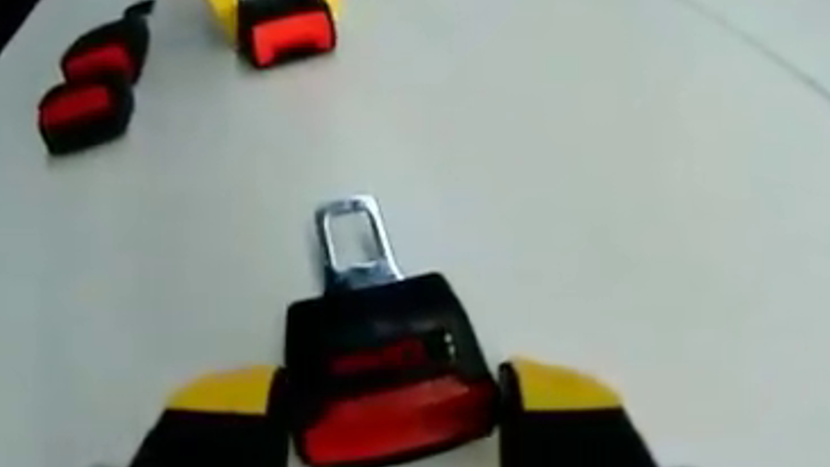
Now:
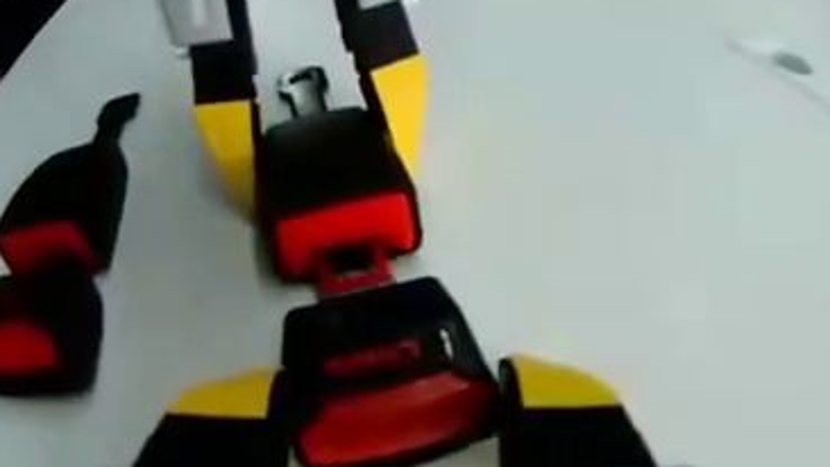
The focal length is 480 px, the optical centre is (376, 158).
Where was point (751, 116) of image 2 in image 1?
[612, 3]
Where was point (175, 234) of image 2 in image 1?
[184, 63]
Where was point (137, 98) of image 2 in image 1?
[153, 1]
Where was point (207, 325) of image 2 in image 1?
[203, 99]
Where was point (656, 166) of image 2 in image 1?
[514, 22]
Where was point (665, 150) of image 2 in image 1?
[525, 15]
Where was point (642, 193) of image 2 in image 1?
[497, 34]
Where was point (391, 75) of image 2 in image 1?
out of view
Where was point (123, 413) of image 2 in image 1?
[144, 146]
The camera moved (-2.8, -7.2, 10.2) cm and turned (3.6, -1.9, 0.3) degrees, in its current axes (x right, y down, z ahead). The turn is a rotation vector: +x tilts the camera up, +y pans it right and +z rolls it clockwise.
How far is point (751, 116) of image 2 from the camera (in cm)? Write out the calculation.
Same point in image 1: (612, 3)
Lens distortion: too large to triangulate
Depth: about 20.8 cm
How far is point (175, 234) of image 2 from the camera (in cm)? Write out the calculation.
Same point in image 1: (184, 63)
Lens distortion: too large to triangulate
Depth: about 18.5 cm
